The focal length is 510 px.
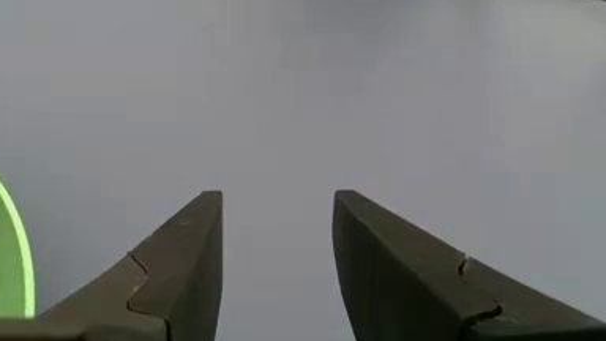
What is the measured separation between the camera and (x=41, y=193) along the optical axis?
0.23m

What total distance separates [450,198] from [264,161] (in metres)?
0.11

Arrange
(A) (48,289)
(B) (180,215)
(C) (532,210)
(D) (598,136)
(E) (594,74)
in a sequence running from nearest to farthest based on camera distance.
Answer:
1. (B) (180,215)
2. (A) (48,289)
3. (C) (532,210)
4. (D) (598,136)
5. (E) (594,74)

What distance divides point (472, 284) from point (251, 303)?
0.16 metres

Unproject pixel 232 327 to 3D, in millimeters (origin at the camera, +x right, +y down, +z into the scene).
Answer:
(-29, 64, 211)

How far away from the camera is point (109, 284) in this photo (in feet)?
0.21

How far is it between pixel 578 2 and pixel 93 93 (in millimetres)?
568

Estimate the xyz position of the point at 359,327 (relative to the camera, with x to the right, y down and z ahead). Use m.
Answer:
(0.010, 0.028, 0.097)

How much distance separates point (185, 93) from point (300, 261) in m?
0.14

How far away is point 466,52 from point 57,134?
1.138 feet

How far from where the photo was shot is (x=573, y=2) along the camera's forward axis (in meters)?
0.62

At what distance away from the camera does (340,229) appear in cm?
10.6

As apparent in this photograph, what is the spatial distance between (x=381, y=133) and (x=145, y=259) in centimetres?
28.0

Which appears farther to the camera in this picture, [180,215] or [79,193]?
[79,193]

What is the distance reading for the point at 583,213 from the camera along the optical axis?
326 millimetres

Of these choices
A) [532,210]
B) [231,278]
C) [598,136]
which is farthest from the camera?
[598,136]

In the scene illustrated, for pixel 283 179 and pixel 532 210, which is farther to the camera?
pixel 532 210

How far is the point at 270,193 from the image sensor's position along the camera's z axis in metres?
0.27

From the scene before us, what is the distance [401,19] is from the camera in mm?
484

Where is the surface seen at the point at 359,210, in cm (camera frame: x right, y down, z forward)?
(1.0, 0.7, 9.8)

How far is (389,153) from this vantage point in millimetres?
326

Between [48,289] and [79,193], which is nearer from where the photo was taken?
[48,289]

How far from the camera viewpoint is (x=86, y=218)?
0.23m
